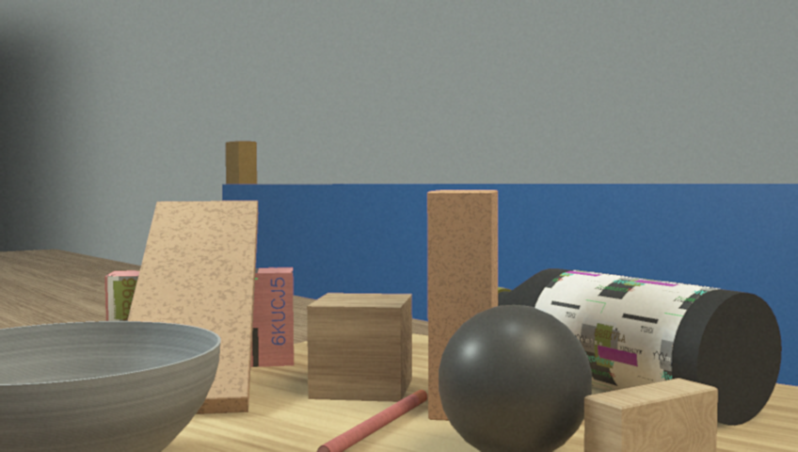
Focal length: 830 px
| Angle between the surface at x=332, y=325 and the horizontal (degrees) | 90 |
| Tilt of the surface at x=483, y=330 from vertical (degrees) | 52 |
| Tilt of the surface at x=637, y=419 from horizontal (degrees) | 90 |
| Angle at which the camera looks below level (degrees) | 3 |
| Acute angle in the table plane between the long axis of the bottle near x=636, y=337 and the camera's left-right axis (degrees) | 58 |
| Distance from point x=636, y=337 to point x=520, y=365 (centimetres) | 11.5 |
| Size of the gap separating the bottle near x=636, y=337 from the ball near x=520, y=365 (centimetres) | 5.7 |
